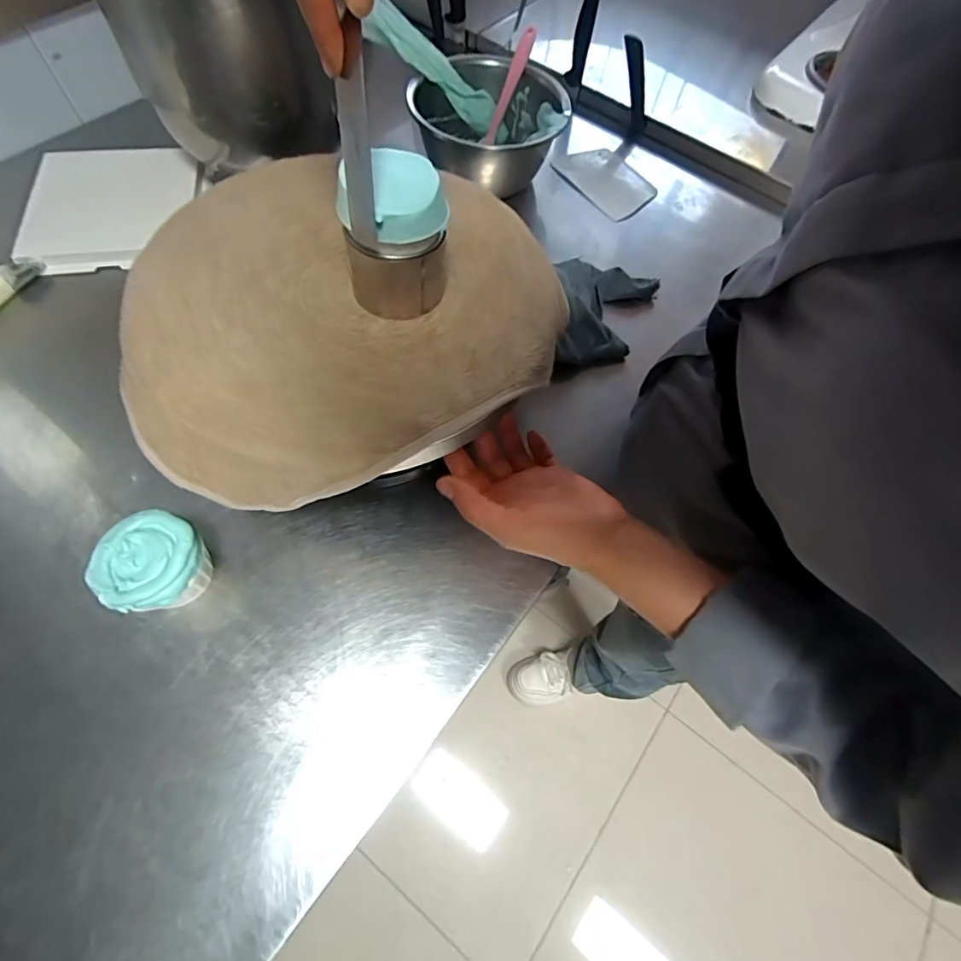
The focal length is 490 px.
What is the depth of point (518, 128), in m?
0.562
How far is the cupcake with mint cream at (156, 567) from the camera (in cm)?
35.6
